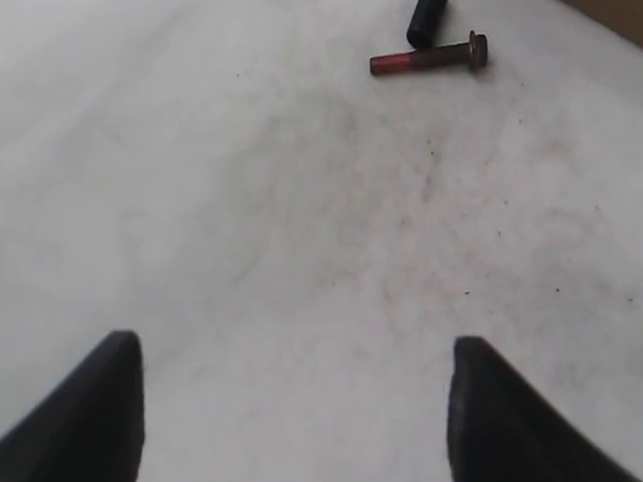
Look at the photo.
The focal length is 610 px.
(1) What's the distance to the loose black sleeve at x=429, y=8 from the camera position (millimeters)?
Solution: 335 mm
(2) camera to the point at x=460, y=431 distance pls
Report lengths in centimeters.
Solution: 11.6 cm
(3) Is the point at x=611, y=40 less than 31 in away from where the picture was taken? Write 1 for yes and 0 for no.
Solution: 1
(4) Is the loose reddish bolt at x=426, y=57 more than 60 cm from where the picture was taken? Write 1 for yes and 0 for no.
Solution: 0
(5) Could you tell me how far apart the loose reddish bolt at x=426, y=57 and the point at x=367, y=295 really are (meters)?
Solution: 0.136 m
